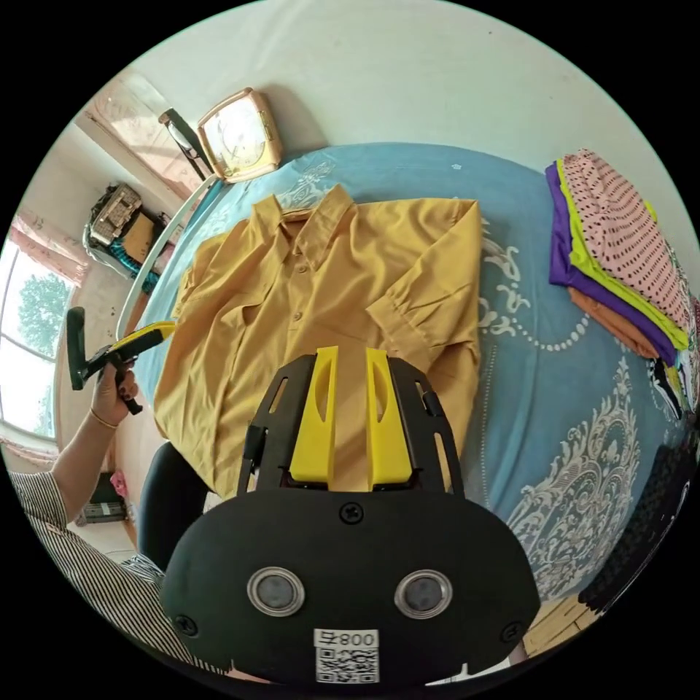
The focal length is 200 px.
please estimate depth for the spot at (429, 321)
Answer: 20.9 centimetres.
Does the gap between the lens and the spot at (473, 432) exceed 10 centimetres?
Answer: Yes.
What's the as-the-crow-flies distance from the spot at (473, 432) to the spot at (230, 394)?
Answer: 34.6 centimetres.
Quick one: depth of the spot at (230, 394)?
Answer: 29.3 centimetres.
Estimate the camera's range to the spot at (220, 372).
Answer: 31.1 centimetres.
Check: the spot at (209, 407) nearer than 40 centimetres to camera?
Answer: Yes.
